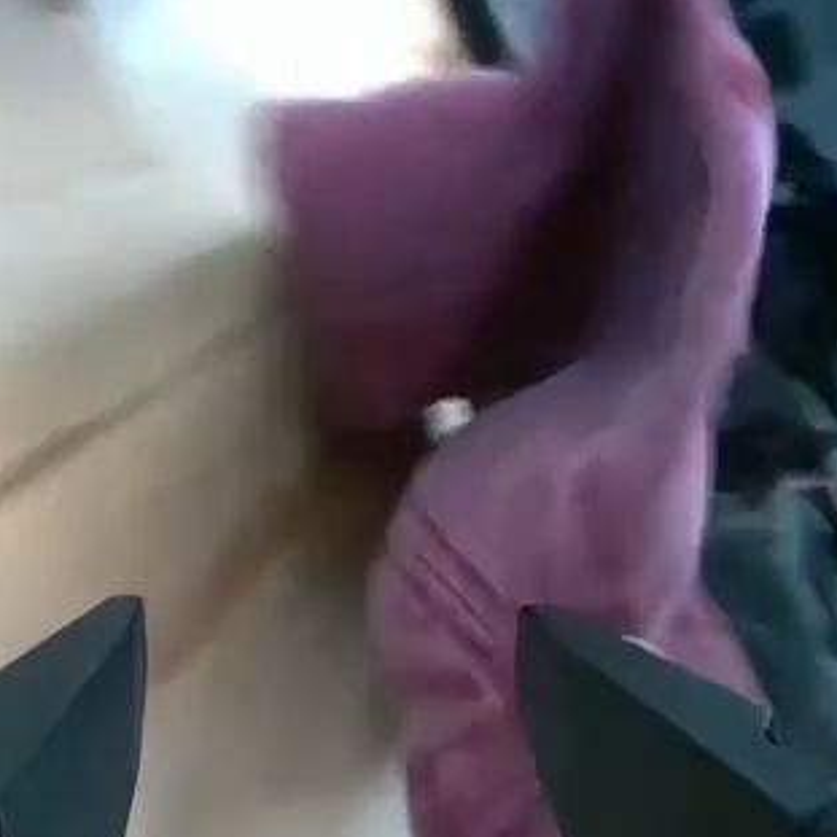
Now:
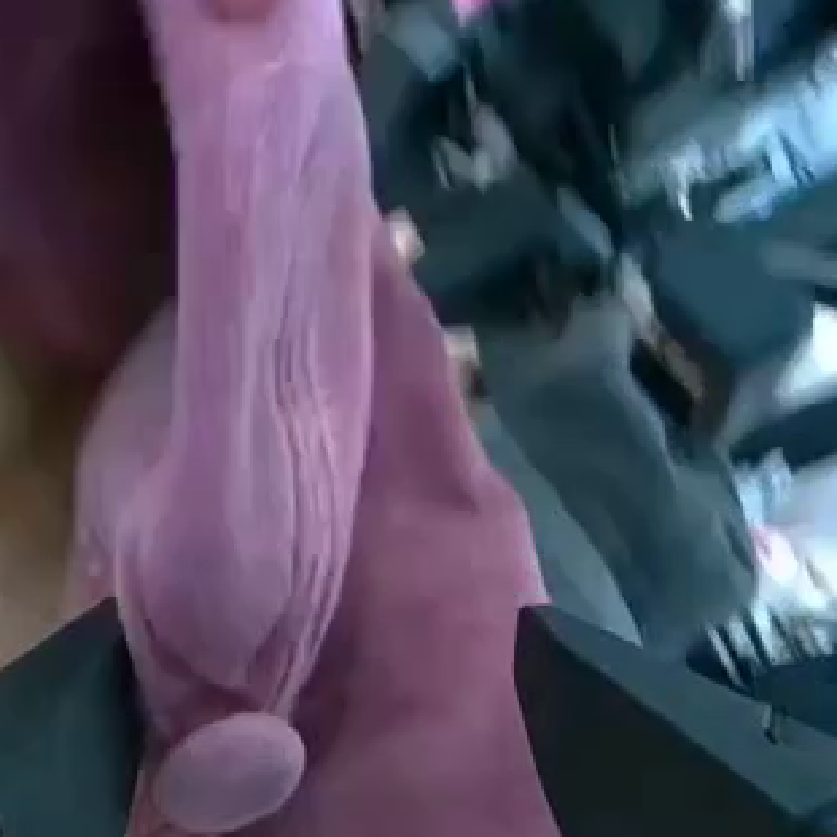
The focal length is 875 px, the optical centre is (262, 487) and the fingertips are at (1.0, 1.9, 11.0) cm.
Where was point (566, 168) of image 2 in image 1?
[803, 357]
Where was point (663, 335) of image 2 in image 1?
out of view
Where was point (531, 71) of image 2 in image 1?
[795, 267]
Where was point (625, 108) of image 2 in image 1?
out of view
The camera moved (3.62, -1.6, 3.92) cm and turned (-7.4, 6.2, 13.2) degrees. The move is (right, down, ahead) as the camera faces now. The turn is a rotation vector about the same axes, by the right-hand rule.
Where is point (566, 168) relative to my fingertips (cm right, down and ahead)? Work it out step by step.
Same point in image 1: (803, 357)
Lens distortion: small
Without the rotation = (803, 357) rotated by (7.4, -6.2, -13.2) degrees = (642, 142)
Disparity in x = 642 − 566 = 76 px
Pixels from centre = 642 − 262 = 380 px
Depth = (focal length × move right − pixels from centre × move ahead) ÷ disparity = (875 × 3.62 − 380 × 3.92) ÷ 76 = (3167.5 − 1489.6) ÷ 76 = 1677.9 ÷ 76 = 22.1 cm
Right of the camera = (x − centre x) × depth ÷ focal length = (566 − 262) × 22.1 ÷ 875 = 7.7 cm
Down from the camera = (y − centre y) × depth ÷ focal length = (168 − 487) × 22.1 ÷ 875 = -8.1 cm
Offset = (right, down, depth) − fingertips = (7.7, -8.1, 22.1) − (1.0, 1.9, 11.0) = (6.7, -10.0, 11.1) cm
If I closed now, would that point be between the fingertips? no
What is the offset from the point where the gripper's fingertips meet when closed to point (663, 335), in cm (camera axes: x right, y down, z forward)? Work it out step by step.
Same point in image 1: out of view, so can't triangulate
Estimated depth ≈ 20.1 cm
Right of the camera = (x − centre x) × depth ÷ focal length = (663 − 262) × 20.1 ÷ 875 = 9.2 cm
Down from the camera = (y − centre y) × depth ÷ focal length = (335 − 487) × 20.1 ÷ 875 = -3.5 cm
Offset = (right, down, depth) − fingertips = (9.2, -3.5, 20.1) − (1.0, 1.9, 11.0) = (8.2, -5.4, 9.1) cm
If I closed now, would that point be between the fingertips? no
